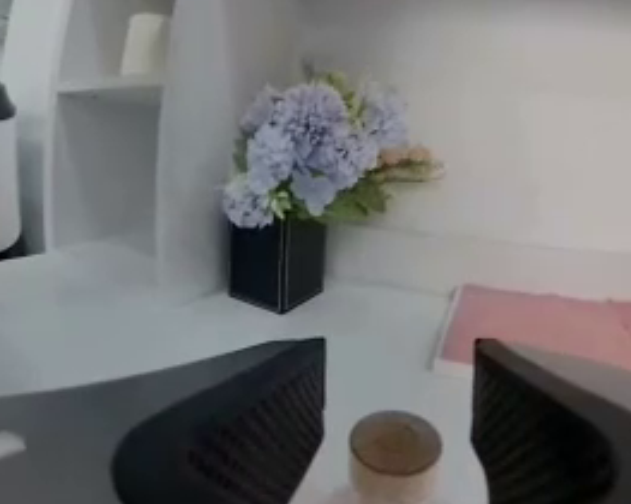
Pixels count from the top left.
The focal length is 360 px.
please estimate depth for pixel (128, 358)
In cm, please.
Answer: approximately 33.5 cm
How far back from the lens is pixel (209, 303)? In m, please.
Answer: approximately 0.449 m
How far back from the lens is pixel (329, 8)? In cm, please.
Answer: approximately 48.7 cm
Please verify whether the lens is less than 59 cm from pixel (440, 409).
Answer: yep
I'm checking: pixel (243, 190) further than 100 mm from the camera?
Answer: yep
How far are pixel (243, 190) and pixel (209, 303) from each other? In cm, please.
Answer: approximately 20.6 cm
